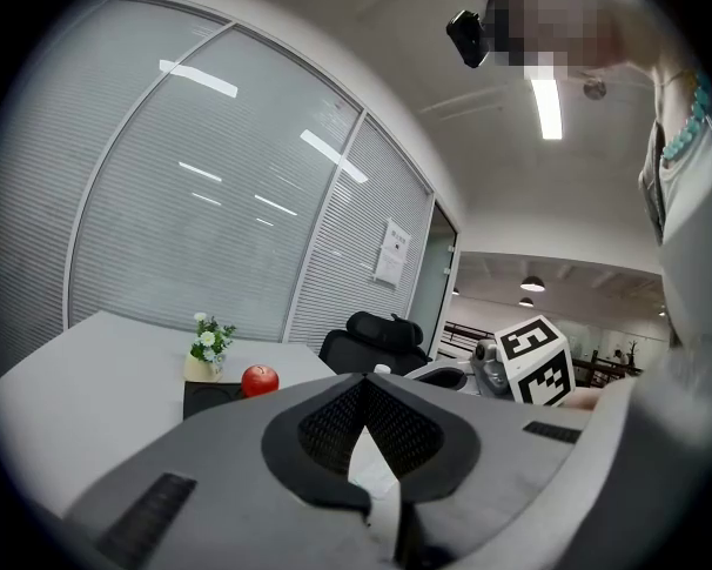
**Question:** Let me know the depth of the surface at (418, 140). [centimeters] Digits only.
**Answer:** 144.3

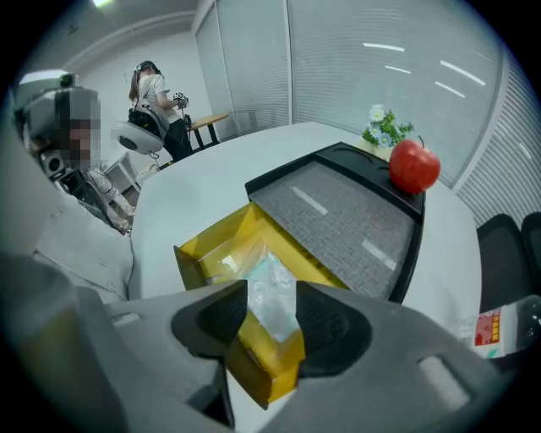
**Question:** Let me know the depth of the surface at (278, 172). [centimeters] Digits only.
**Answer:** 18.2

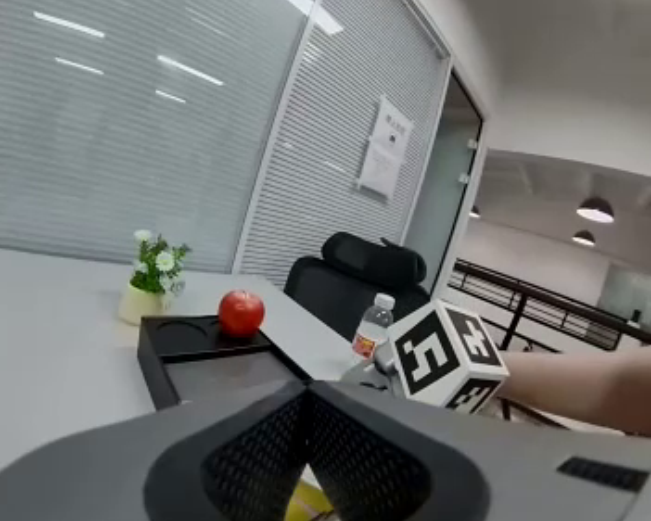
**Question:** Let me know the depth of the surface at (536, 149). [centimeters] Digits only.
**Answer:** 214.9

